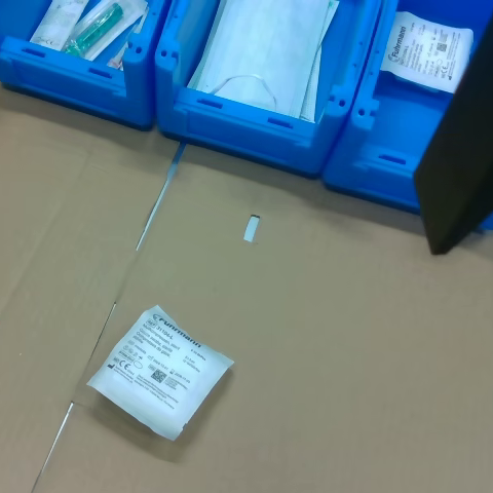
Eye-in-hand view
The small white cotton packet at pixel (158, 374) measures 7 cm across.
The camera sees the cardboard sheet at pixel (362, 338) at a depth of 48 cm.
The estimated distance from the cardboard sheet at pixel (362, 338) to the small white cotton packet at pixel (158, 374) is 16 cm.
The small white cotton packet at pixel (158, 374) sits 42 cm from the camera.
